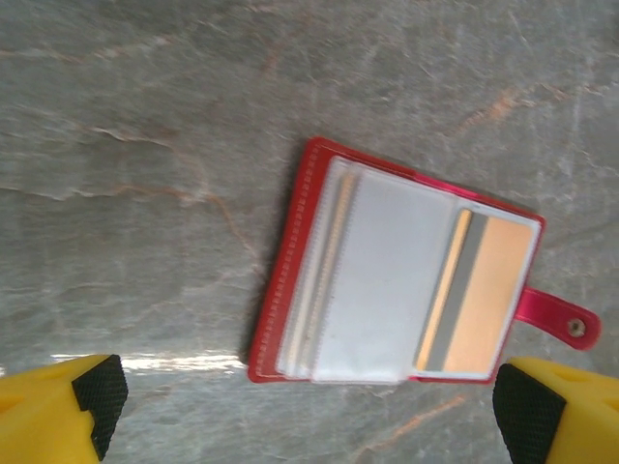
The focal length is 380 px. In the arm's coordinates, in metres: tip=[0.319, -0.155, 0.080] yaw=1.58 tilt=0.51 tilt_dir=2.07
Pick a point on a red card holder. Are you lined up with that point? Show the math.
Red card holder: pixel (353, 197)
Where the gripper would land: (235, 286)
Gap right in the image ~ 0.049 m
Gap up in the image ~ 0.034 m
Image right, in the arm's axes = (cos(yaw), sin(yaw)) = (cos(1.58), sin(1.58)) = (-0.009, 1.000)
Image up, in the arm's axes = (-sin(yaw), cos(yaw)) = (-1.000, -0.009)
Move = gap right * image right + gap up * image up = 0.049 * (-0.009, 1.000) + 0.034 * (-1.000, -0.009) = (-0.034, 0.049) m
New position = tip + move = (0.319, -0.155) + (-0.034, 0.049) = (0.285, -0.106) m
Length of the move = sqrt((-0.034)**2 + 0.049**2) = 0.060 m
Lined up (within 0.02 m)? 0.060 >= 0.02, so no
